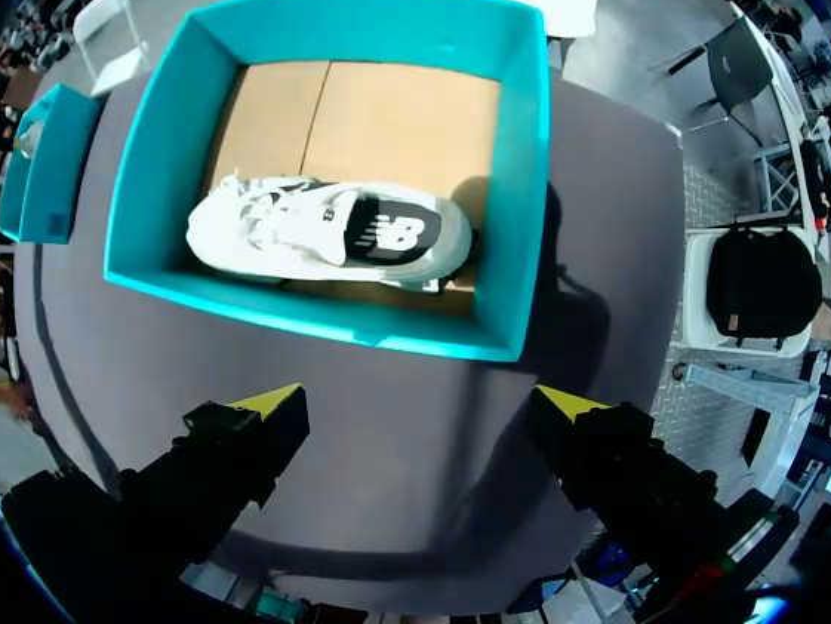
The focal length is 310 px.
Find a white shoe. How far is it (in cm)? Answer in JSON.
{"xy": [325, 231], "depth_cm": 21.2}
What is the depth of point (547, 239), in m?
0.33
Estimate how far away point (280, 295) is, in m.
0.27
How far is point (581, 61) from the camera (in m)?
1.11
